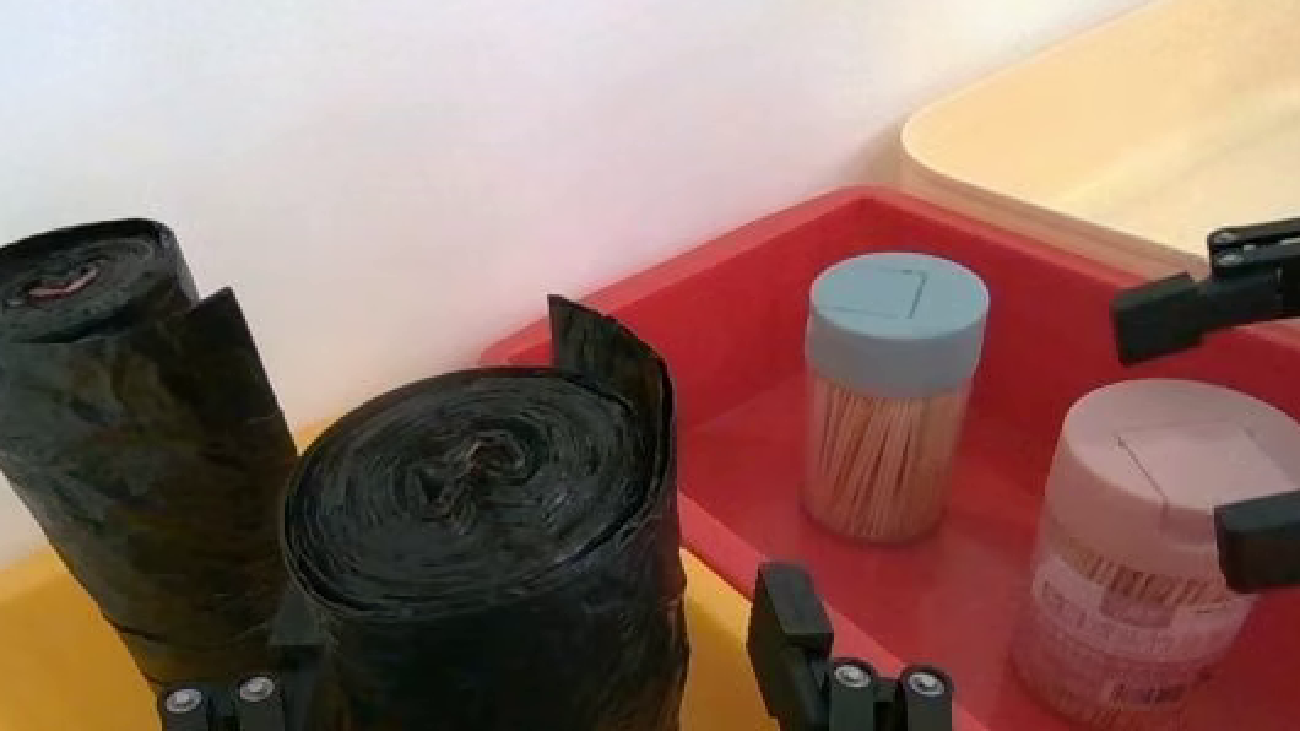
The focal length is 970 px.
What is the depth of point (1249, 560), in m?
0.170
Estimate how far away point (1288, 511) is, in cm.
16.6
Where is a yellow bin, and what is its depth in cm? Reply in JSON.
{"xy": [20, 702], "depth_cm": 26.9}
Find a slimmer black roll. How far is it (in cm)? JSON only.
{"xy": [114, 391], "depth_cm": 16.9}
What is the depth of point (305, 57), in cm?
25.0
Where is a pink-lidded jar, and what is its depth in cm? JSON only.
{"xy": [1134, 616], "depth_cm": 22.5}
